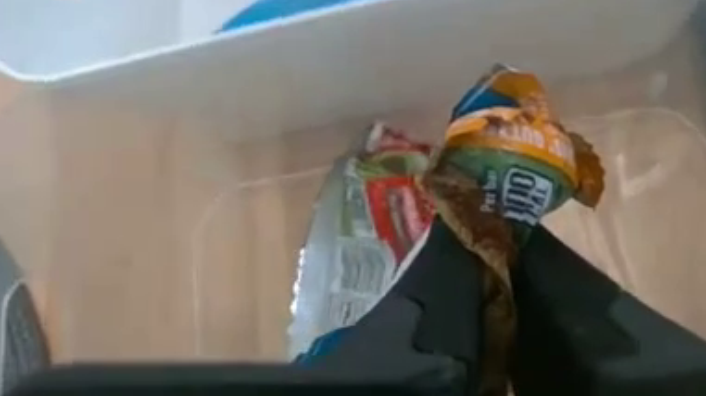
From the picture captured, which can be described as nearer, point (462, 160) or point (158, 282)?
point (462, 160)

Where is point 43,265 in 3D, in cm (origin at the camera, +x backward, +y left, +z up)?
(-23.7, 11.2, -2.4)

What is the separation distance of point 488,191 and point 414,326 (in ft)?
0.099

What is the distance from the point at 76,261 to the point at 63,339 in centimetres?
2.7

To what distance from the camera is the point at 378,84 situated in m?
0.174

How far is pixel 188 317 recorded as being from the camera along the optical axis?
21.4 cm

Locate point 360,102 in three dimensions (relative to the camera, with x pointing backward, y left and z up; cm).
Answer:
(-19.0, -0.3, 3.1)

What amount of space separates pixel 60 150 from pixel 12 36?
9.1 cm

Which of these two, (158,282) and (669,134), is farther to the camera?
(158,282)

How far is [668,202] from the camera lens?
0.550 ft

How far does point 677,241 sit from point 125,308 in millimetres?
184

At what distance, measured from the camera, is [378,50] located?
0.492 ft

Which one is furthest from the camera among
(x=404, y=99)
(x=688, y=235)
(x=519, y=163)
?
(x=404, y=99)

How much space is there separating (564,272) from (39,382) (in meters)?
0.064

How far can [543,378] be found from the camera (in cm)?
7.6

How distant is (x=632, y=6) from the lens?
13.7cm

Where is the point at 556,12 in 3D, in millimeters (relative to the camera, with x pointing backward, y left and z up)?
(-137, -49, 45)

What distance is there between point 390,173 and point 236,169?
7.1cm

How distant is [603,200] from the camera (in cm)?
17.4

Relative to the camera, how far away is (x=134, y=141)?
0.767 feet

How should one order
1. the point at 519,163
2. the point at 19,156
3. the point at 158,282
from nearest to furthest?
the point at 519,163, the point at 158,282, the point at 19,156

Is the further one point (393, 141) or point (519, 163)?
point (393, 141)

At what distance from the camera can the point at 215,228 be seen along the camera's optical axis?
21.7 centimetres
